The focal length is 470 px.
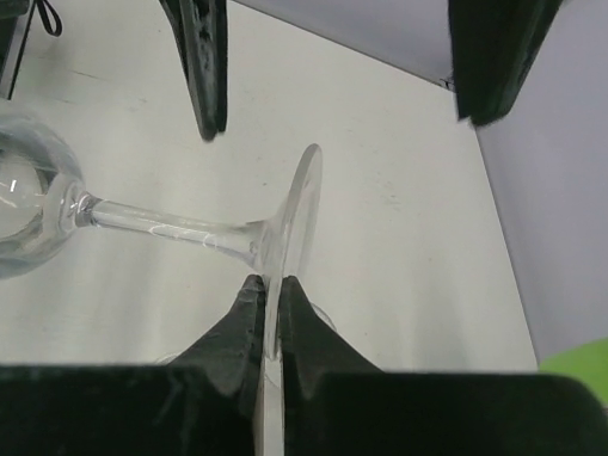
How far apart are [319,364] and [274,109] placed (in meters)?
0.557

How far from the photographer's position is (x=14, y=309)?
1.185 feet

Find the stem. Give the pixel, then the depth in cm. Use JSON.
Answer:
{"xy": [170, 227], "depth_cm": 15.0}

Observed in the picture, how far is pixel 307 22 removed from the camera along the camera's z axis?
78.0cm

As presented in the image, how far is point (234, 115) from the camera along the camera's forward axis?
567 mm

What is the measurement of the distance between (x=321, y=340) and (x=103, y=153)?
0.429 metres

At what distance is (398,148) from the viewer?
0.709m

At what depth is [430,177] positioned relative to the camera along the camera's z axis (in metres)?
0.721

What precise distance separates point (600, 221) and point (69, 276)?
2.229 feet

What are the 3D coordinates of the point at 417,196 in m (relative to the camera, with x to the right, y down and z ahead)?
(0.164, -0.046, 0.687)

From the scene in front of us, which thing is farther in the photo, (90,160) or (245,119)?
(245,119)

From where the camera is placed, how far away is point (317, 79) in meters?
0.676

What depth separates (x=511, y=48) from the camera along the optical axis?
0.330 feet

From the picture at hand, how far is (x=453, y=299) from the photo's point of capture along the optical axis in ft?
2.088

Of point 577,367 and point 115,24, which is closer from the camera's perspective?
point 577,367

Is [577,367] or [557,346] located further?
[557,346]

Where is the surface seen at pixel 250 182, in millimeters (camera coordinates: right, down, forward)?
(-63, -53, 538)

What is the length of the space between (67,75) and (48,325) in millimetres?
262
